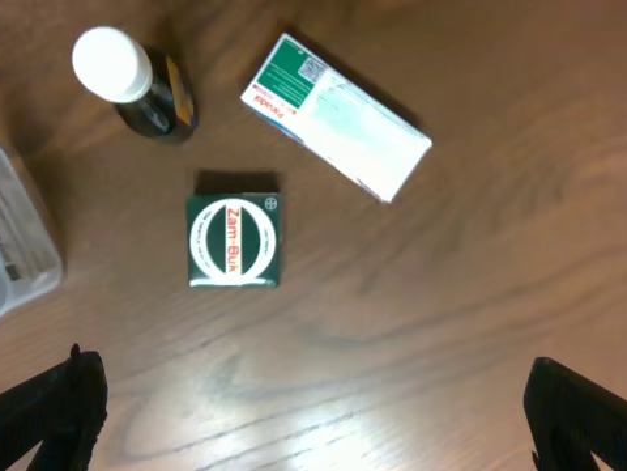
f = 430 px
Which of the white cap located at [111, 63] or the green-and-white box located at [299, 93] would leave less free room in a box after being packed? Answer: the green-and-white box
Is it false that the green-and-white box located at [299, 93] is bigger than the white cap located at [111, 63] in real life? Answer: no
